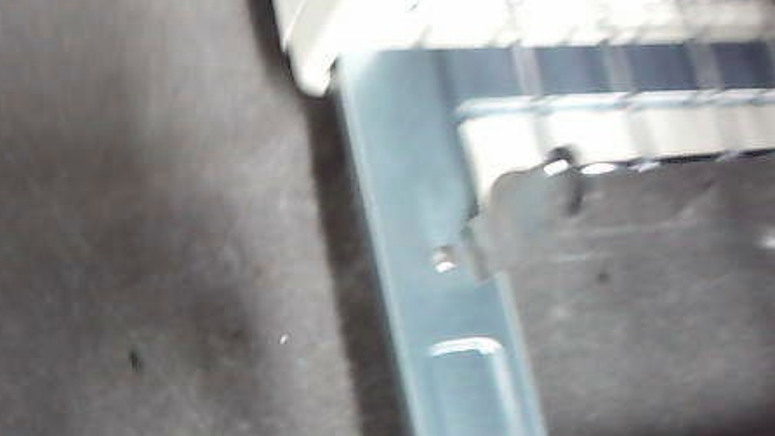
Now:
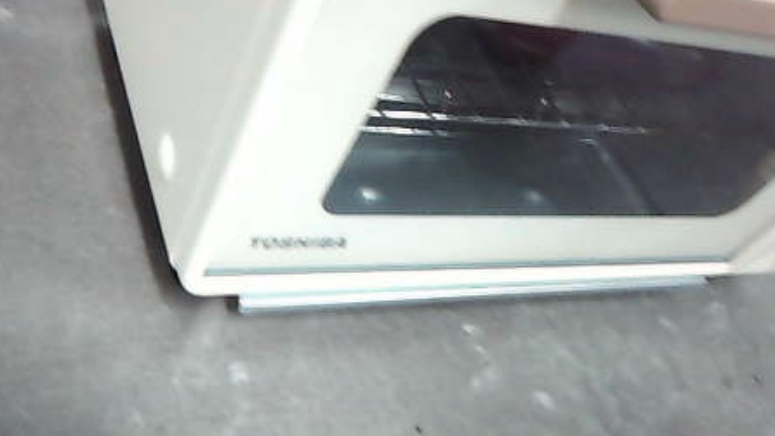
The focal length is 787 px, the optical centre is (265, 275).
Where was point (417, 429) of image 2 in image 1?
[603, 278]
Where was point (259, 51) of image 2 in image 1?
out of view
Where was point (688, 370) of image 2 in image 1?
out of view
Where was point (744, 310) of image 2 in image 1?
out of view
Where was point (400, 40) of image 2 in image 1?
out of view
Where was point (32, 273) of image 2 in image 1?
[90, 42]
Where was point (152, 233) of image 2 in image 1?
out of view
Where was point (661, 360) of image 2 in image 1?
out of view
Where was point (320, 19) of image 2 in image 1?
out of view
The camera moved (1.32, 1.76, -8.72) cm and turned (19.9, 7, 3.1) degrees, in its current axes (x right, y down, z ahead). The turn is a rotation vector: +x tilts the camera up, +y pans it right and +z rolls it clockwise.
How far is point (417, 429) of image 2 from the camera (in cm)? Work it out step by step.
In image 1: (603, 278)
Lens distortion: small
Without the rotation = (603, 278) rotated by (-19.9, -7, -3.1) degrees = (517, 540)
Parallax in y = 540 - 429 = 111 px
Pixels from centre = 540 - 275 = 265 px
Depth = (focal length * move down - pixels from centre * move ahead) / parallax = (787 * 1.76 - 265 * (-8.72)) / 111 = (1385.12 - (-2310.8)) / 111 = 3695.92 / 111 = 33.3 cm
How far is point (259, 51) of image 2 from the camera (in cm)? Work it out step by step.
In image 1: out of view, so can't triangulate
Depth ≈ 22.7 cm
